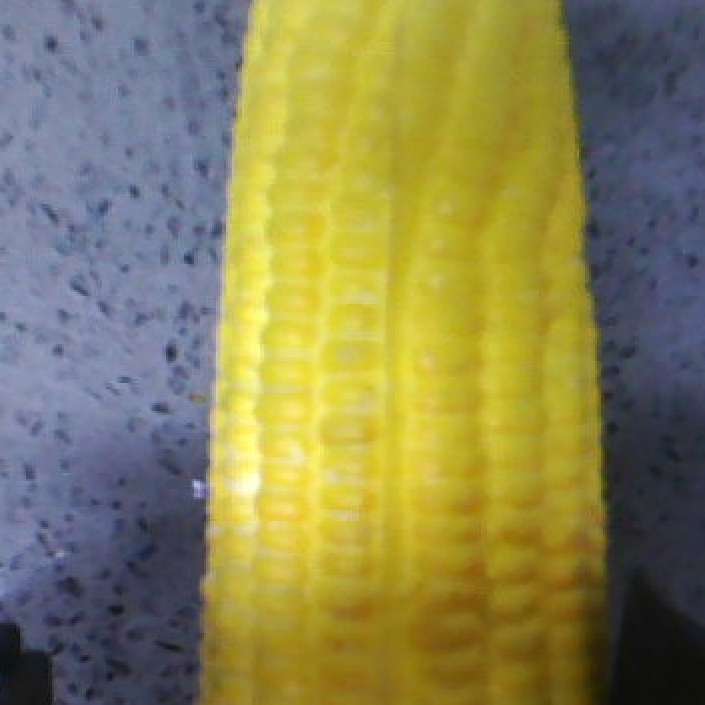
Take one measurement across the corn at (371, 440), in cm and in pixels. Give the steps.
Physical size ≈ 4.6 cm
Edges: (213, 440), (597, 440)
Size in pixels = 597 - 213 = 384 px
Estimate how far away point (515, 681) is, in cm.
10.7
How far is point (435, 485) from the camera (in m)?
0.109
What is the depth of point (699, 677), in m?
0.094
